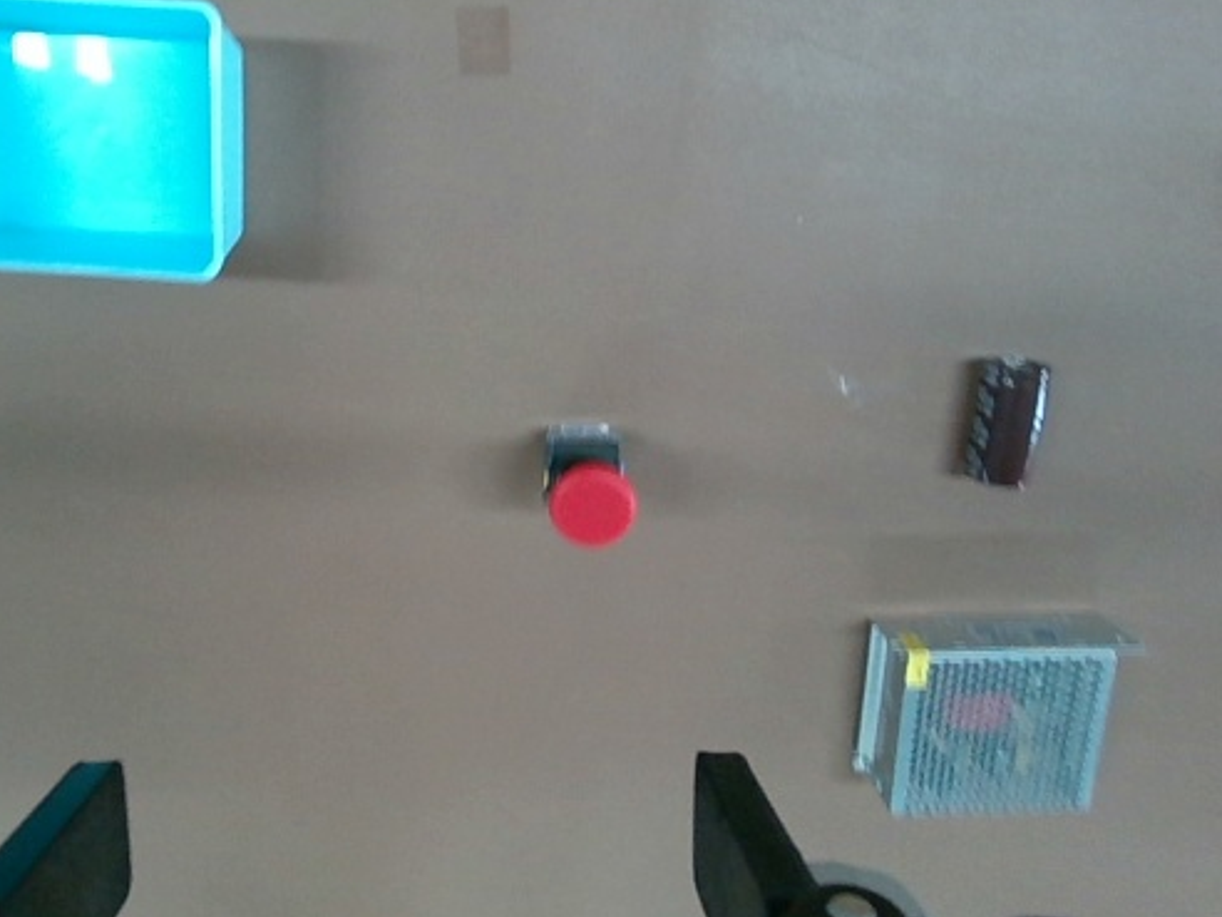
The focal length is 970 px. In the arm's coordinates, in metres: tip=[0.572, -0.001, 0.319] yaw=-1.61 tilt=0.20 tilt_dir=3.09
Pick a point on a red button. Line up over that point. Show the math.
Red button: pixel (594, 503)
Going straight down, the gripper lands at: (456, 350)
Error right in the picture ≈ 0.061 m
Error up in the picture ≈ -0.055 m
Picture right, in the arm's axes = (cos(yaw), sin(yaw)) = (cos(-1.61), sin(-1.61)) = (-0.039, -0.999)
Picture up, in the arm's axes = (-sin(yaw), cos(yaw)) = (0.999, -0.039)
Move = error right × picture right + error up × picture up = 0.061 × (-0.039, -0.999) + (-0.055) × (0.999, -0.039) = (-0.057, -0.059) m
Goal = tip + move = (0.572, -0.001) + (-0.057, -0.059) = (0.515, -0.060) m
Distance to move = √((-0.057)² + (-0.059)²) = 0.082 m
Lined up to begin with (within 0.02 m)? 0.082 ≥ 0.02, so no
